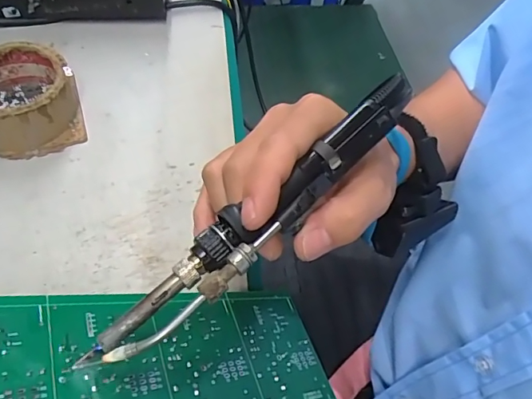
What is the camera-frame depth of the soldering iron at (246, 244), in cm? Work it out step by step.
Opposite edges: (74, 369), (408, 82)
Real size across the line of sight ≈ 21.0 cm
Apparent size = √((408 − 74)² + (369 − 82)²) = 440 px
Focal length ≈ 450 px
Depth = focal length × real size / apparent size = 450 × 21.0 / 440 = 21.5 cm
